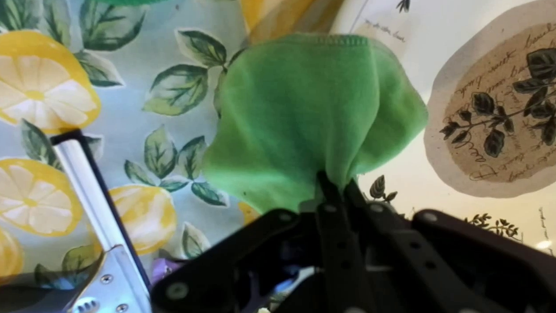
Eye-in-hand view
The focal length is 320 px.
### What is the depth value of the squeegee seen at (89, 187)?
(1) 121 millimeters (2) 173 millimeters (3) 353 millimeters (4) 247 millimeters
4

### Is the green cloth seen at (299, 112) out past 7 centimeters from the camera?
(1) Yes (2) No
1

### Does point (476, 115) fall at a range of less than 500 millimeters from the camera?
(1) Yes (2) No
1

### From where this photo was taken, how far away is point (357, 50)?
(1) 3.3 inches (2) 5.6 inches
2

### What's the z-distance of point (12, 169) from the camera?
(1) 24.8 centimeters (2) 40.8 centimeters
1

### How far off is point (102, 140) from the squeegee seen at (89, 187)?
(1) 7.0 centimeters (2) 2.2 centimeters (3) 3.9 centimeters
3

